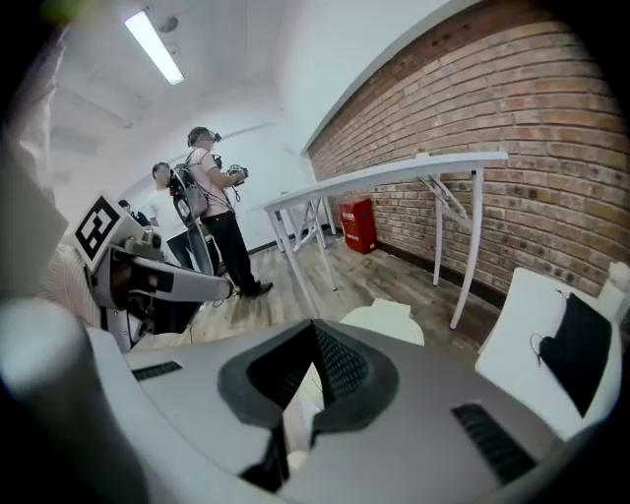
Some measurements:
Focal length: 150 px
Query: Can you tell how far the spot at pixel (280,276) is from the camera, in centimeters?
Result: ~160 cm.
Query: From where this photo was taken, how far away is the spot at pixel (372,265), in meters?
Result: ~1.28 m.
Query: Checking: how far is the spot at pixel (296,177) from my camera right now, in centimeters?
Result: ~252 cm.
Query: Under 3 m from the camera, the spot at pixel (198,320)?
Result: Yes.
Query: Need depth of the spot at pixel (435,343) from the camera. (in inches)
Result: ~20 in.
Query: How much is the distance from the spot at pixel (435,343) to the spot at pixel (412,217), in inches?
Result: ~32 in.
